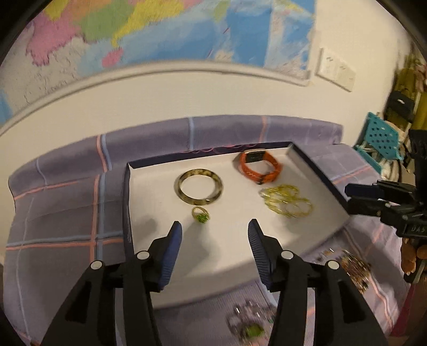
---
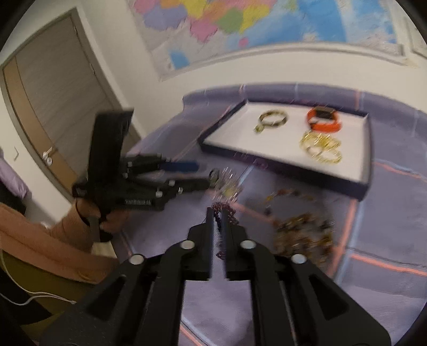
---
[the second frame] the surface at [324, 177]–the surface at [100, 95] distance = 158.3cm
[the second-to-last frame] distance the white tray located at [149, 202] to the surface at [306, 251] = 19.5cm
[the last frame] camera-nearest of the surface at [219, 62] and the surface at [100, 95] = the surface at [219, 62]
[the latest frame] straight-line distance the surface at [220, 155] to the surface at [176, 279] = 25.0cm
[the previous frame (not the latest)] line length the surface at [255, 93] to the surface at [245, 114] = 5.2cm
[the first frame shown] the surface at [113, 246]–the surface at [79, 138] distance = 22.3cm
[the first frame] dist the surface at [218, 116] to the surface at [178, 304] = 30.9cm
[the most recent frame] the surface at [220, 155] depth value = 29.2cm
